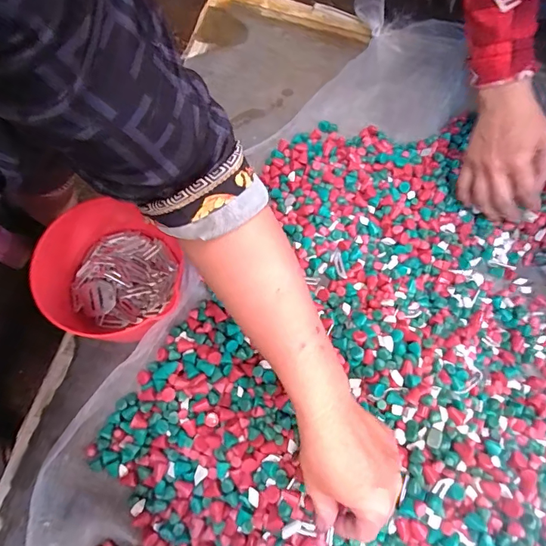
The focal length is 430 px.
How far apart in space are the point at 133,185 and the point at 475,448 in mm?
377

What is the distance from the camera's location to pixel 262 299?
1.038 feet

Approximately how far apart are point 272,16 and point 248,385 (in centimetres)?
55.0

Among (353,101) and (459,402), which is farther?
(353,101)

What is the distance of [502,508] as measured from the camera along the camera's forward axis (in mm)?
372

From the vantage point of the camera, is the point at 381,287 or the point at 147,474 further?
the point at 381,287

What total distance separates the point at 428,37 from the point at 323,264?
37.7cm

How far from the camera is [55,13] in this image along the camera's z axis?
0.193 metres

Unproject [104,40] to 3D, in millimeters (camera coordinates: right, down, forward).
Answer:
(-85, -117, 218)

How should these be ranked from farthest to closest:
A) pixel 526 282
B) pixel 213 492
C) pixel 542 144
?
1. pixel 526 282
2. pixel 542 144
3. pixel 213 492

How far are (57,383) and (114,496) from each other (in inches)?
5.23

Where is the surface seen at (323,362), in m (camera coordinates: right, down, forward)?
(0.038, 0.067, 0.325)

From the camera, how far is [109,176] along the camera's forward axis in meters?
0.278

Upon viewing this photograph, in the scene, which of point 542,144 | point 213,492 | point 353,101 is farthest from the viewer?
point 353,101

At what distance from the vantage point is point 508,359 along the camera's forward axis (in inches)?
19.75

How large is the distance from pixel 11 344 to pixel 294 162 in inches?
18.50

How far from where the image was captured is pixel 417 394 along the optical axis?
41.9cm

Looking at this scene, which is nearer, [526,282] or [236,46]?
[526,282]

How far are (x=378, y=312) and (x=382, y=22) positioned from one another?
439mm

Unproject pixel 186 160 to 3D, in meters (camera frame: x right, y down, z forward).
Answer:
(-0.057, -0.074, 0.284)

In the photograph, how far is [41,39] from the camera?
19.5 centimetres

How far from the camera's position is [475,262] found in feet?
1.770

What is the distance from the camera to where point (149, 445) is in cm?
44.1
